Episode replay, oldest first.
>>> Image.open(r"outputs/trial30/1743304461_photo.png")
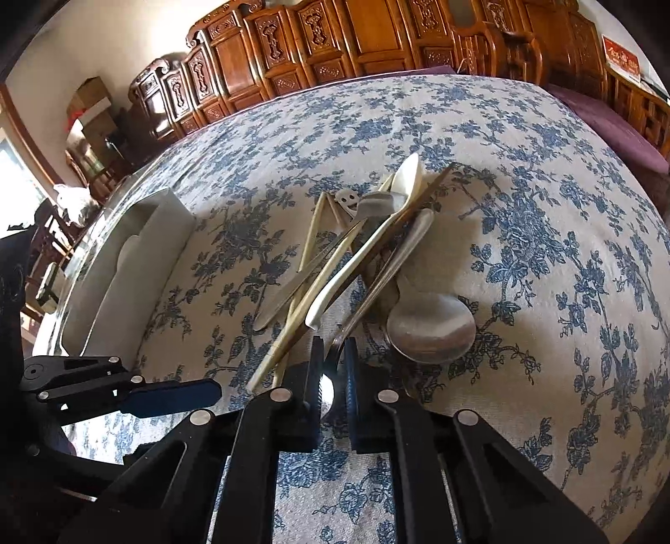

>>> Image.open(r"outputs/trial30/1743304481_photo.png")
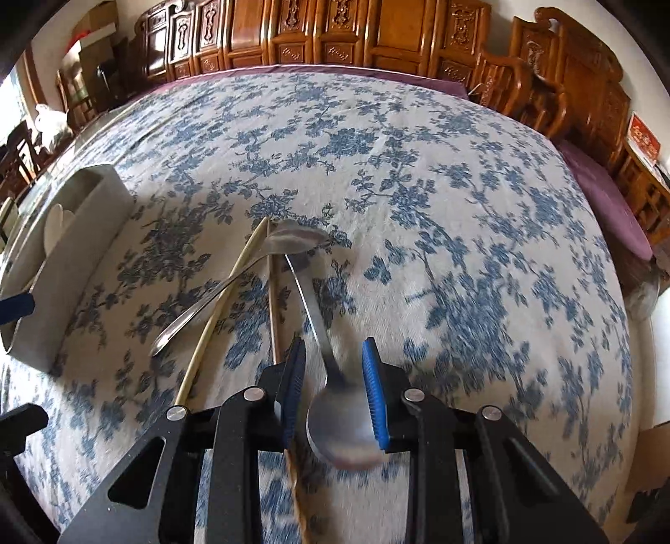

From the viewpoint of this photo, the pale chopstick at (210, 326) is 0.139 m away.
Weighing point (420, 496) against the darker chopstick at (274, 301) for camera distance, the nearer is point (420, 496).
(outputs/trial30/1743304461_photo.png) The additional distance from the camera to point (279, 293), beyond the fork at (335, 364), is 0.047 m.
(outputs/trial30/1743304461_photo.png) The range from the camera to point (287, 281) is 0.171 m.
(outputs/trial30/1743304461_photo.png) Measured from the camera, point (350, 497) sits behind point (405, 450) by 0.035 m.
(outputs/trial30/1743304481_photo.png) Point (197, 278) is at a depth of 0.158 m.
